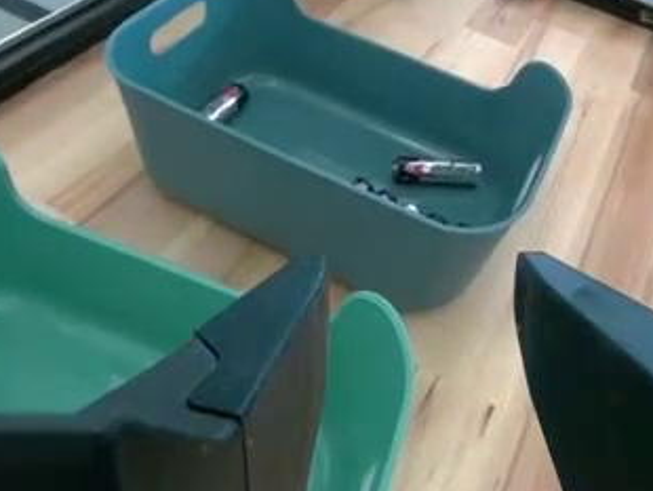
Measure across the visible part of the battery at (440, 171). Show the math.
Physical size ≈ 5.0 cm
Opposite edges: (392, 169), (480, 173)
Size in pixels = √((480 − 392)² + (173 − 169)²) = 88 px
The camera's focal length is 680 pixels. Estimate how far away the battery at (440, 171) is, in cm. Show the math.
Depth = focal length × physical size ÷ size in pixels = 680 × 5.0 ÷ 88 = 38.6 cm
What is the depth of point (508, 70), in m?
0.489
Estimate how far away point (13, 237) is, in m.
0.272
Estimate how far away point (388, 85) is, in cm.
40.2
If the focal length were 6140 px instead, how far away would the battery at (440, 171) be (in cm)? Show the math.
Depth = focal length × physical size ÷ size in pixels = 6140 × 5.0 ÷ 88 = 348.9 cm
